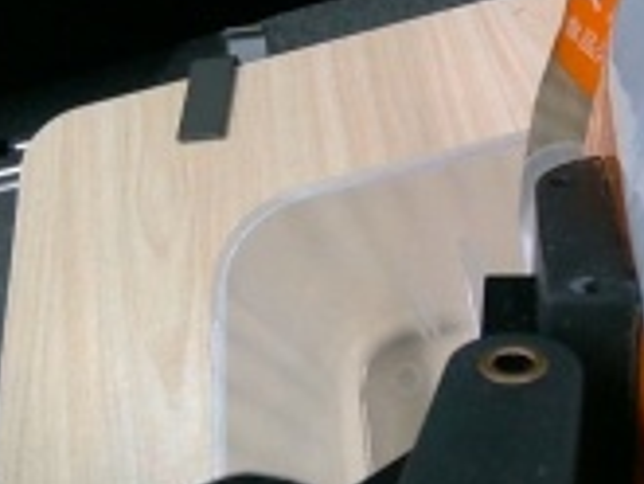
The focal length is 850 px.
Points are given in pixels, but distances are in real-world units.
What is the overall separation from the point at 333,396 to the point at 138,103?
7.06 inches

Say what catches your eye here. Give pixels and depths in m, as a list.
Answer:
- container [322, 282]: 0.274 m

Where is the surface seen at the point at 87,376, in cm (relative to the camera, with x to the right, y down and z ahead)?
(-8.4, 4.9, 35.0)

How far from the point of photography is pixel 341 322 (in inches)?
11.66

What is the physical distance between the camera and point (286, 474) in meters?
0.250

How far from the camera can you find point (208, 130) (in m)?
0.387

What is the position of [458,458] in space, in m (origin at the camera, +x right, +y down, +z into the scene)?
(0.010, 0.015, 0.062)

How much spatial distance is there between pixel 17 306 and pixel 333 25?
88.6 centimetres

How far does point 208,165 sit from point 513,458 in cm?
32.8

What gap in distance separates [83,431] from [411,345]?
0.402 ft

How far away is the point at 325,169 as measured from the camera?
36.1cm

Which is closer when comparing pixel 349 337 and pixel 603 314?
pixel 603 314

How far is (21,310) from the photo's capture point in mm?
375

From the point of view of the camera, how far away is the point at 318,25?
1186mm

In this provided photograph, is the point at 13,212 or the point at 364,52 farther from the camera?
the point at 13,212

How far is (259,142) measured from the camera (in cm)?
37.8

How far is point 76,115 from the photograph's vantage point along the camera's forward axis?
1.362ft

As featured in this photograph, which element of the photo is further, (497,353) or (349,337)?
(349,337)
